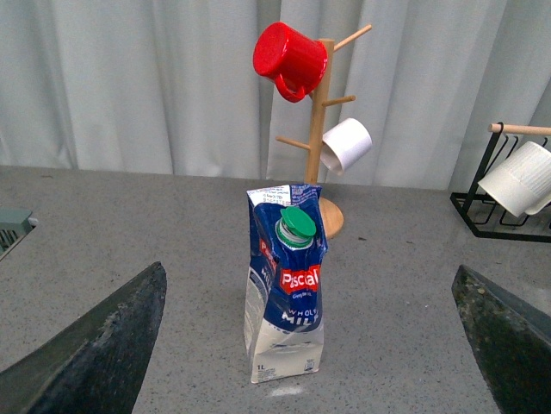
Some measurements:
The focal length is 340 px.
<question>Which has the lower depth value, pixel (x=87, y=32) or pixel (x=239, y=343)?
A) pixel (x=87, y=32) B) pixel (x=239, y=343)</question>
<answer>B</answer>
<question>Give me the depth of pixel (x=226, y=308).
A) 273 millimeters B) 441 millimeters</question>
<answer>B</answer>
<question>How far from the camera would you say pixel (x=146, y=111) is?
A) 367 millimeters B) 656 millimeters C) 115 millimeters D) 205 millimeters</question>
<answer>B</answer>
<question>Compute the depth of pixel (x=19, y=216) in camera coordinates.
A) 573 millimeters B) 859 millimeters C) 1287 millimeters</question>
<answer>A</answer>
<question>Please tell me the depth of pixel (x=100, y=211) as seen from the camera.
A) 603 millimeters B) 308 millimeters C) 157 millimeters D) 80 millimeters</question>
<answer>A</answer>
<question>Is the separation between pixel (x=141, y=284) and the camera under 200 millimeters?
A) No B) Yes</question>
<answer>B</answer>
